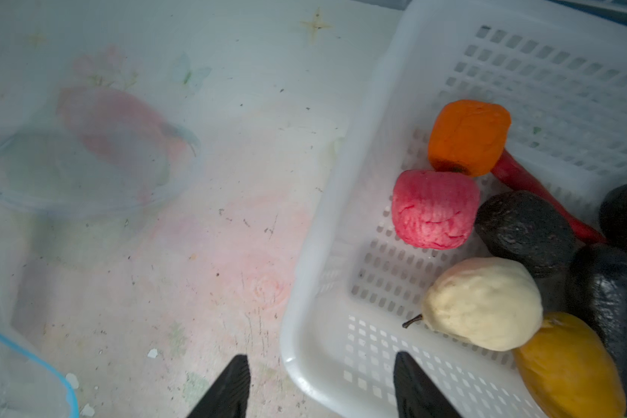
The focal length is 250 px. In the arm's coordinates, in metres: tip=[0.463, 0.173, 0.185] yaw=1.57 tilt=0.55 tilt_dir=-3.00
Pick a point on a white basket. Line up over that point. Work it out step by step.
White basket: pixel (579, 75)
Spot straight below the gripper: (328, 287)
Error right in the picture ≈ 0.173 m
Error up in the picture ≈ 0.150 m
Picture right, in the arm's axes = (cos(yaw), sin(yaw)) = (cos(1.57), sin(1.57)) = (0.001, 1.000)
Picture up, in the arm's axes = (-sin(yaw), cos(yaw)) = (-1.000, 0.001)
Move = error right · picture right + error up · picture up = 0.173 · (0.001, 1.000) + 0.150 · (-1.000, 0.001) = (-0.150, 0.173) m
Goal = tip + move = (0.463, 0.173) + (-0.150, 0.173) = (0.313, 0.346) m
Distance to move = √((-0.150)² + 0.173²) = 0.229 m
Already lined up (within 0.02 m)? 0.229 ≥ 0.02, so no
